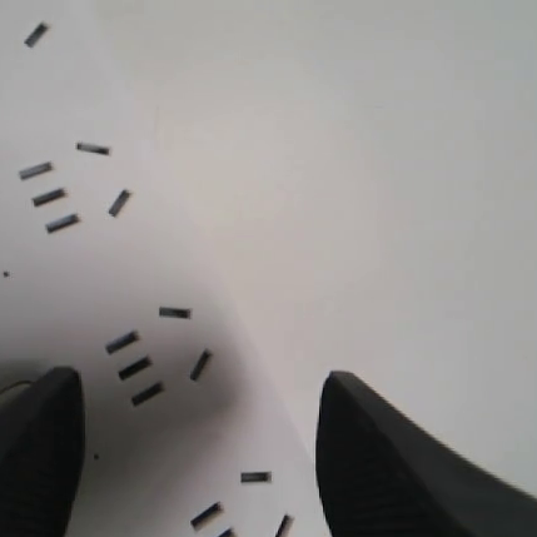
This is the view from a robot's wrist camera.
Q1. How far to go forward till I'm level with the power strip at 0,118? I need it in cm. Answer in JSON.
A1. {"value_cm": 3.4}

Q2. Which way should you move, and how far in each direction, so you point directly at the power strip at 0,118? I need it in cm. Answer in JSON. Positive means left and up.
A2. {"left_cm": 4.2, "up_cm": 5.8}

